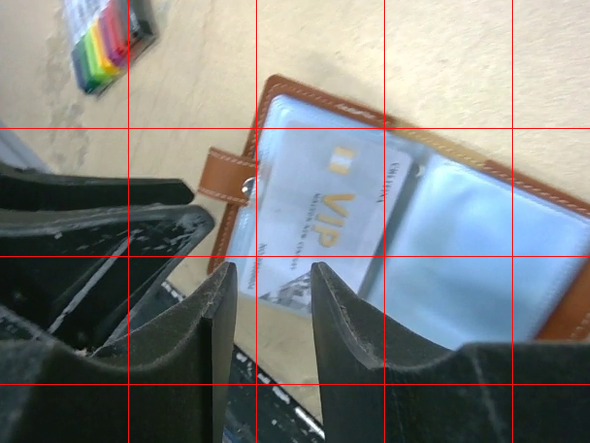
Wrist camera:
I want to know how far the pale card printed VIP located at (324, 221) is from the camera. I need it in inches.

7.3 in.

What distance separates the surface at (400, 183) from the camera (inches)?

6.9 in.

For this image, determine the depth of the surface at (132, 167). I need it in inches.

12.9 in.

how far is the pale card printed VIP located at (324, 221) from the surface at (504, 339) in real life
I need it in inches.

3.3 in.

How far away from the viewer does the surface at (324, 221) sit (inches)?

7.3 in.

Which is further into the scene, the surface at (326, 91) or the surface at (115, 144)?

The surface at (115, 144).

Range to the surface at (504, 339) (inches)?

6.2 in.

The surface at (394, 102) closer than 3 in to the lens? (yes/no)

No.

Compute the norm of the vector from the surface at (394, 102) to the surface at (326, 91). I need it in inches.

1.4 in.

